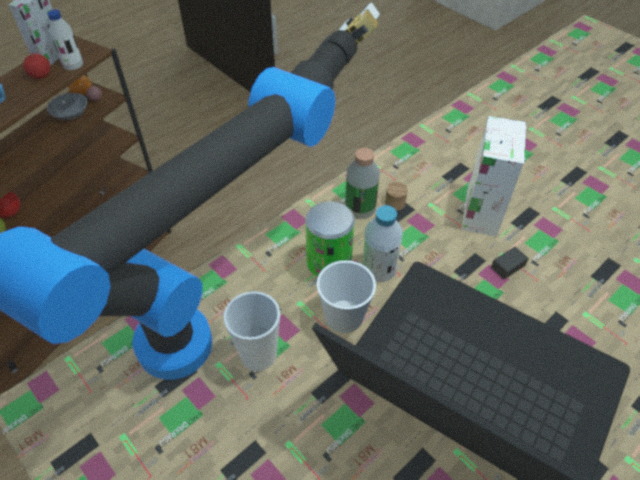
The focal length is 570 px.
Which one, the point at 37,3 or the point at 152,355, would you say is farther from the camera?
the point at 37,3

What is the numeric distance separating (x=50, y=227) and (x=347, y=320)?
1284 millimetres

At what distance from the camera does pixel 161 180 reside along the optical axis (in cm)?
62.2

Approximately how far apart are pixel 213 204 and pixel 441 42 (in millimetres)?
1551

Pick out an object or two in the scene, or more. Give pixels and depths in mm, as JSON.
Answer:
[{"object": "bottle", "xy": [362, 184], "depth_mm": 933}, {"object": "cup", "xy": [254, 322], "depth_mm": 812}]

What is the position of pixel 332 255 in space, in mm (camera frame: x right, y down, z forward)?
(19, 23, 863)

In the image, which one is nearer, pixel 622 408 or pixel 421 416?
pixel 421 416

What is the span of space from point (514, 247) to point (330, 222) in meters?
0.312

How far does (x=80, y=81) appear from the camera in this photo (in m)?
1.634

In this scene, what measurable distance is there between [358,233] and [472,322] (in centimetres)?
24.4

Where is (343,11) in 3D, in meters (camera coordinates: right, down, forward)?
(0.130, -1.261, 3.172)

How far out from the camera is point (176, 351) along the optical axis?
79.2cm

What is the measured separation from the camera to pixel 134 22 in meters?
3.098

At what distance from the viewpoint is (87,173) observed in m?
1.689

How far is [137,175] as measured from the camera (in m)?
1.899

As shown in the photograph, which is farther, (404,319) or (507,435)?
(404,319)

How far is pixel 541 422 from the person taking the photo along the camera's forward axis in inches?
29.73

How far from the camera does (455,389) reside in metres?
0.784
